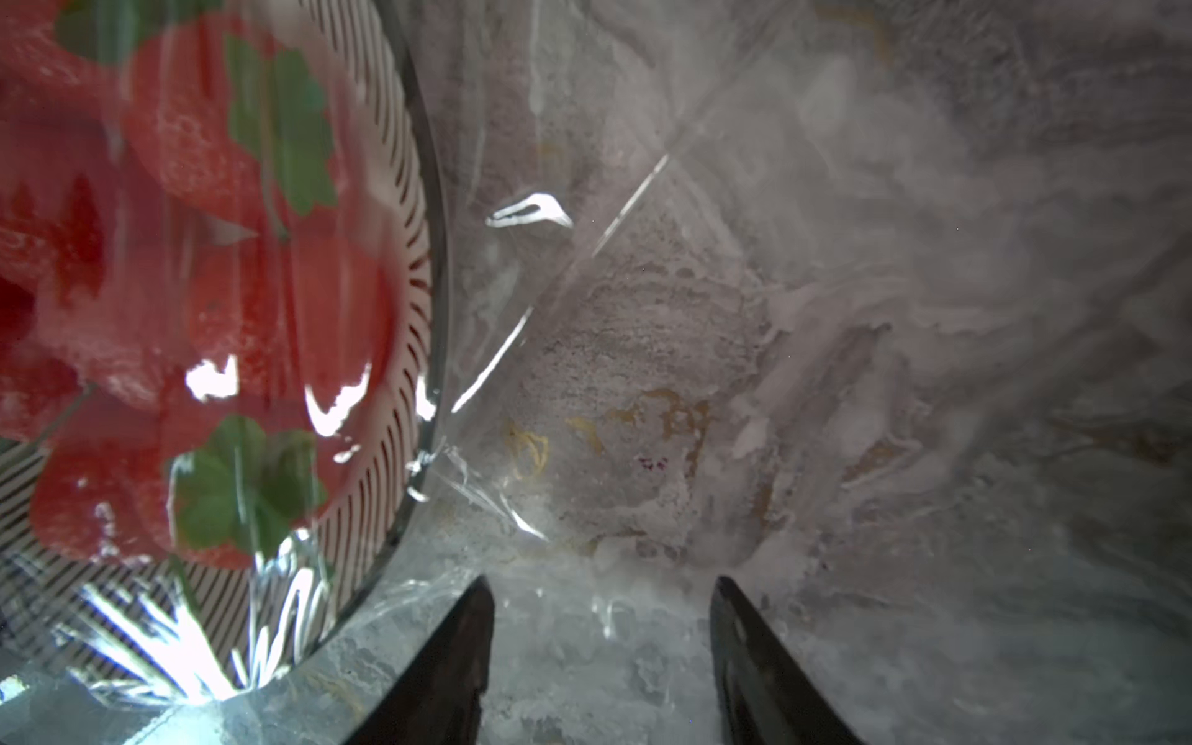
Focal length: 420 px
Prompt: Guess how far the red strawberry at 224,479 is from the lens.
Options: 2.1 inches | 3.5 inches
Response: 3.5 inches

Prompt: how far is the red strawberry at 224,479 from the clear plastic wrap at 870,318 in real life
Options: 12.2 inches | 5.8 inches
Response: 5.8 inches

